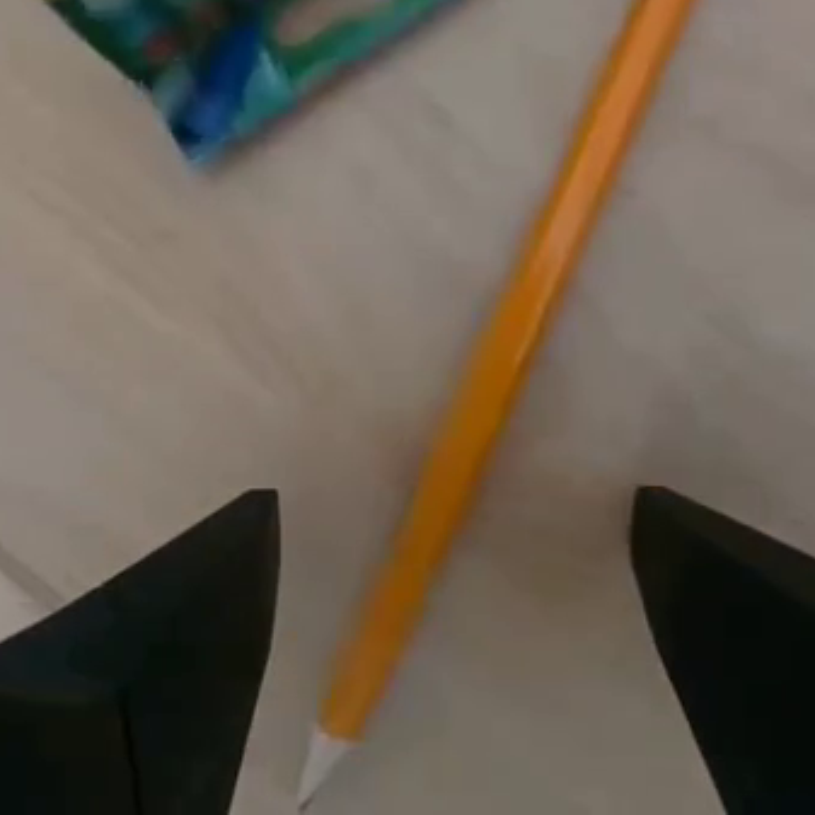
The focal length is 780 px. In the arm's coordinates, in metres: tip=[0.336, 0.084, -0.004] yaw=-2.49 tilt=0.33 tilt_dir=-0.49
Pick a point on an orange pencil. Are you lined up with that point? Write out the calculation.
Orange pencil: at (656, 18)
Where the gripper would land: (453, 515)
Gap right in the picture: about 0.026 m
Gap up in the picture: about 0.068 m
Picture right, in the arm's axes = (cos(yaw), sin(yaw)) = (cos(-2.49), sin(-2.49)) = (-0.795, -0.606)
Picture up, in the arm's axes = (-sin(yaw), cos(yaw)) = (0.606, -0.795)
Move = gap right * picture right + gap up * picture up = 0.026 * (-0.795, -0.606) + 0.068 * (0.606, -0.795) = (0.021, -0.070) m
New position = tip + move = (0.336, 0.084) + (0.021, -0.070) = (0.357, 0.014) m
Distance to move = sqrt(0.021^2 + (-0.070)^2) = 0.073 m
Lined up (within 0.02 m)? 0.073 >= 0.02, so no
